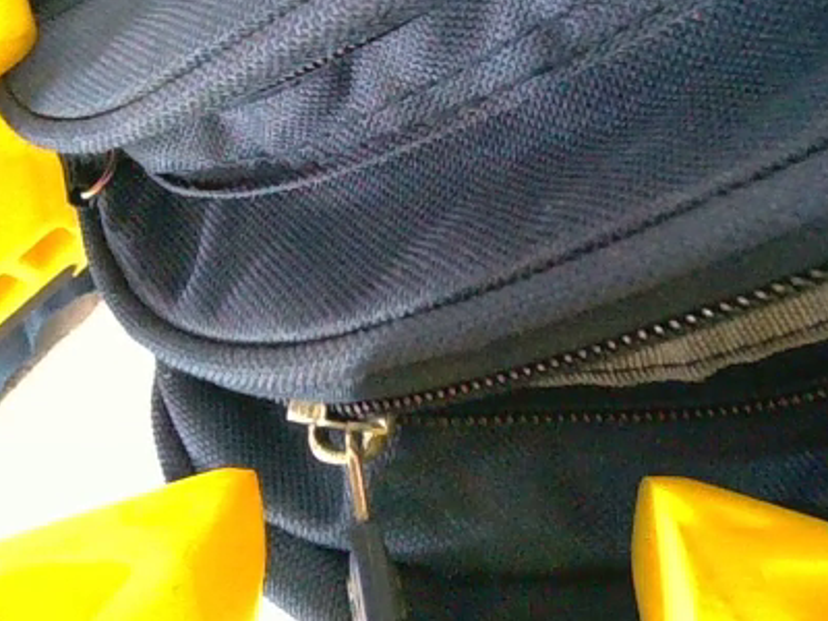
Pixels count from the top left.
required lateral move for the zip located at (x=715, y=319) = right
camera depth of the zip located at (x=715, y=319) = 9.1 centimeters
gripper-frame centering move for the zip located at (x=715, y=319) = right 3.0 centimeters and up 2.1 centimeters
